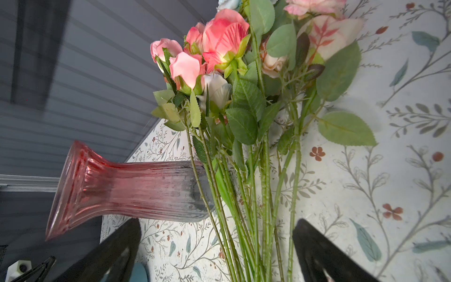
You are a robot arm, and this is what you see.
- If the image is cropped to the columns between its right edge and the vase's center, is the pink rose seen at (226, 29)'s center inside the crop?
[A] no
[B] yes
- [B]
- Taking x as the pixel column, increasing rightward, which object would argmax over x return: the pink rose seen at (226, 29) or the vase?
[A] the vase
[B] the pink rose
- [B]
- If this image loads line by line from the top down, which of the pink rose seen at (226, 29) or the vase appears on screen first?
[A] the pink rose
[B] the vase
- [A]
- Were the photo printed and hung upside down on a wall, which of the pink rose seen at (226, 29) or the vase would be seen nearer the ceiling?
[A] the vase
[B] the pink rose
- [A]
